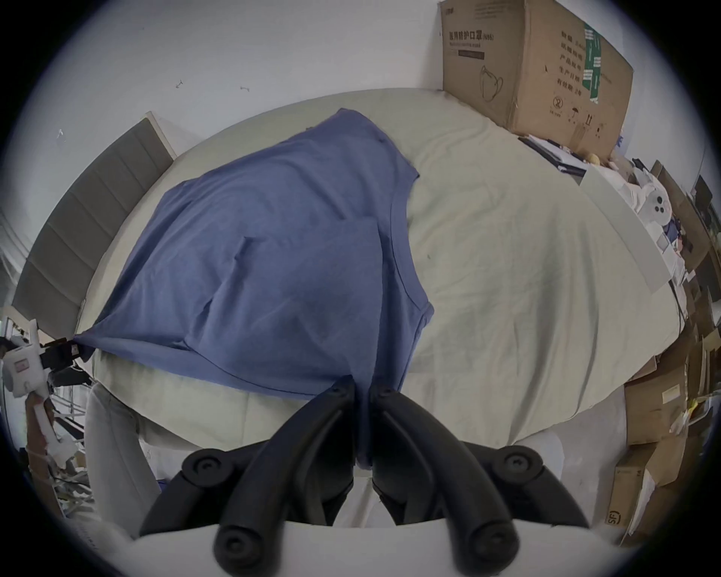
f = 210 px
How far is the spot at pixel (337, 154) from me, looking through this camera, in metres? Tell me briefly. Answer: Looking through the camera, the spot at pixel (337, 154) is about 0.309 metres away.
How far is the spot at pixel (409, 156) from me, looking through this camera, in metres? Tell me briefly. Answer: Looking through the camera, the spot at pixel (409, 156) is about 0.305 metres away.
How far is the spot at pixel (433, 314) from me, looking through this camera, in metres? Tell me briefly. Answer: Looking through the camera, the spot at pixel (433, 314) is about 0.178 metres away.
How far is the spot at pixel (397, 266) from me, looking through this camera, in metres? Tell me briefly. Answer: Looking through the camera, the spot at pixel (397, 266) is about 0.192 metres away.
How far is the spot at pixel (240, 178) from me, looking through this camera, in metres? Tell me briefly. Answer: Looking through the camera, the spot at pixel (240, 178) is about 0.319 metres away.
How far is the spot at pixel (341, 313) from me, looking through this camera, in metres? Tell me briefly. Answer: Looking through the camera, the spot at pixel (341, 313) is about 0.176 metres away.
